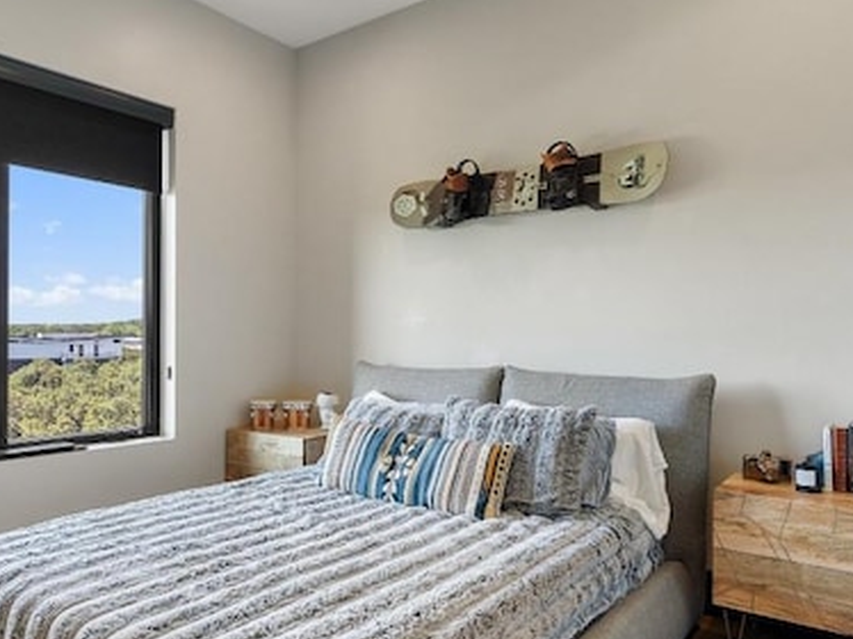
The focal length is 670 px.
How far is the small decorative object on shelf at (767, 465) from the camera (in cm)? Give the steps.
Opposite edges: (742, 463), (793, 470)
Physical size ≈ 18.9 cm
Size in pixels = √((793 − 742)² + (470 − 463)²) = 51 px
Depth = focal length × physical size / size in pixels = 670 × 18.9 / 51 = 248.3 cm
